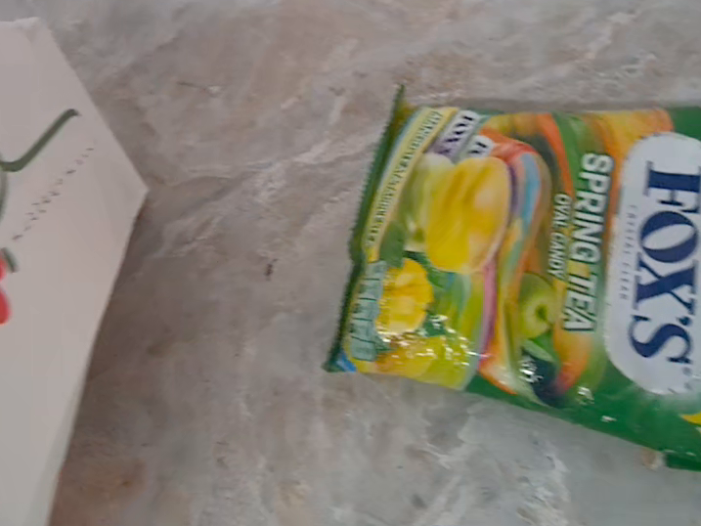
estimated depth of pixel (52,143):
27.2 cm.
more remote of pixel (302,359) and pixel (408,37):
Pixel (408,37).
pixel (52,143) → pixel (408,37) length:
20.9 cm.
estimated 3D distance, pixel (491,363) to pixel (307,339):
9.0 cm.
pixel (307,339) depth estimate:
32.0 cm.
farthest of pixel (491,363) and pixel (350,228):
Pixel (350,228).
